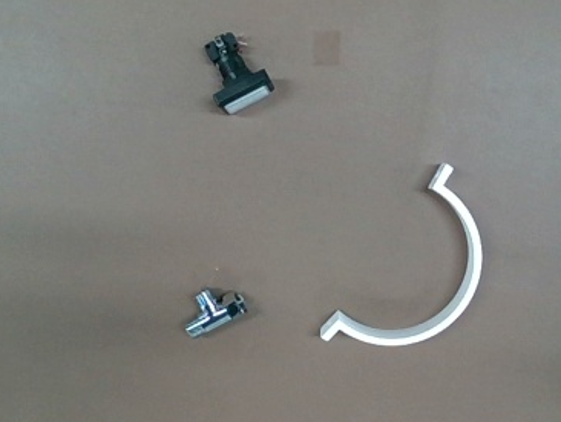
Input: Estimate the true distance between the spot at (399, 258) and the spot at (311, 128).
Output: approx 0.145 meters
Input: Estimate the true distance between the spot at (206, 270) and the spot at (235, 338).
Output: approx 0.071 meters
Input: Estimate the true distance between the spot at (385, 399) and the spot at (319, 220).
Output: approx 0.187 meters
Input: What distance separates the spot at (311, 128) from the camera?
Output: 0.545 meters.
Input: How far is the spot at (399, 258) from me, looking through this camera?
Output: The depth is 0.551 meters.
